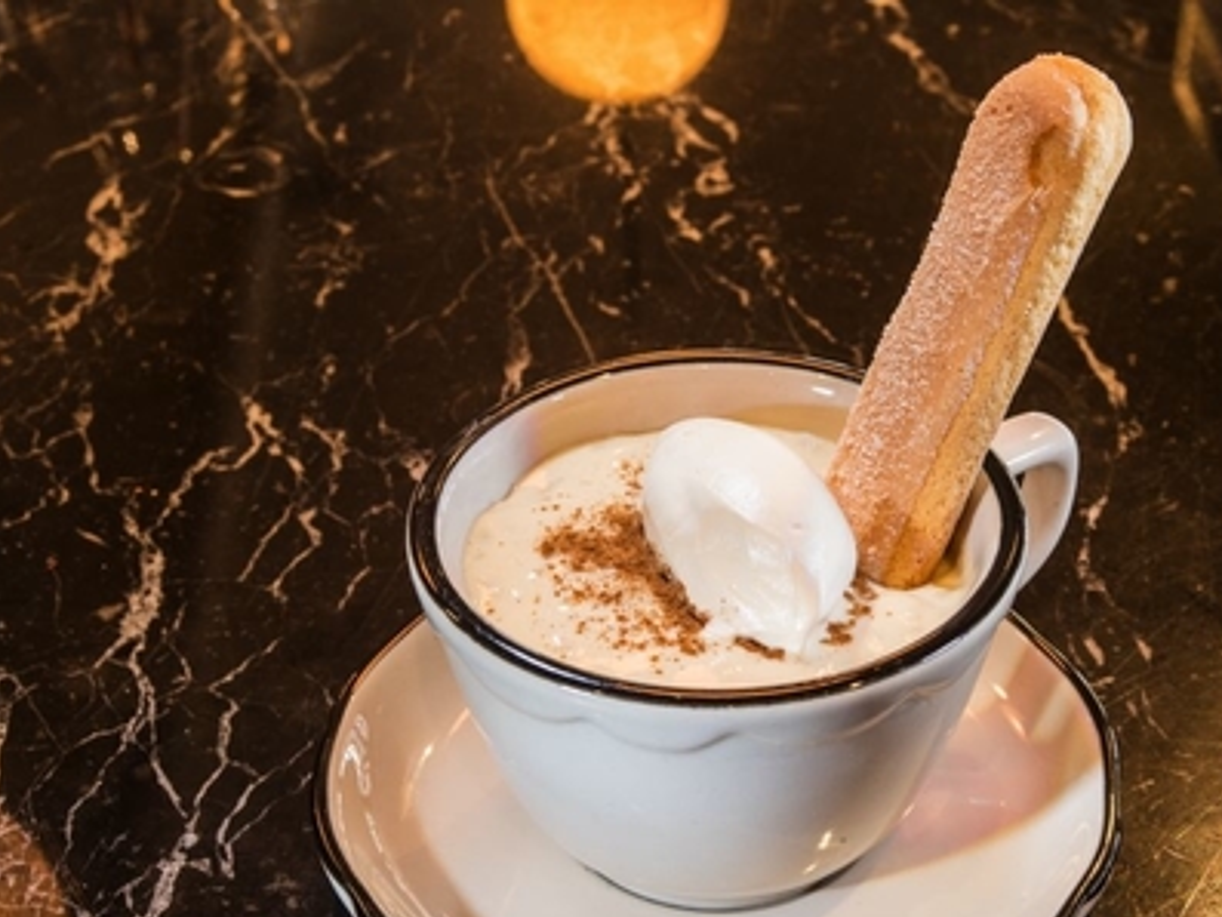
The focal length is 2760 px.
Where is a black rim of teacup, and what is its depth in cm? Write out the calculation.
Location: (660, 693)
Edge pixels: (407, 521), (1011, 583)
Size in the image = √((1011 − 407)² + (583 − 521)²) = 607 px
Physical size ≈ 10.1 cm
Depth = focal length × physical size ÷ size in the image = 2760 × 10.1 ÷ 607 = 45.9 cm
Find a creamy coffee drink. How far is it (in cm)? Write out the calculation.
Location: (638, 601)
Edge pixels: (466, 546), (940, 620)
Size in the image = √((940 − 466)² + (620 − 546)²) = 480 px
Physical size ≈ 8.2 cm
Depth = focal length × physical size ÷ size in the image = 2760 × 8.2 ÷ 480 = 47.1 cm
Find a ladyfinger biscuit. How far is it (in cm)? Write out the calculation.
Location: (977, 309)
Edge pixels: (866, 573), (1081, 63)
Size in the image = √((1081 − 866)² + (573 − 63)²) = 553 px
Physical size ≈ 9.4 cm
Depth = focal length × physical size ÷ size in the image = 2760 × 9.4 ÷ 553 = 46.9 cm
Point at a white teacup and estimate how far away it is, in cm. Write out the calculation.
Location: (721, 746)
Edge pixels: (444, 647), (980, 660)
Size in the image = √((980 − 444)² + (660 − 647)²) = 536 px
Physical size ≈ 8.8 cm
Depth = focal length × physical size ÷ size in the image = 2760 × 8.8 ÷ 536 = 45.3 cm
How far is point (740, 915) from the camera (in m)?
0.474
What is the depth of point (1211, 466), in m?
0.605
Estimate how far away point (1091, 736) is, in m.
0.495
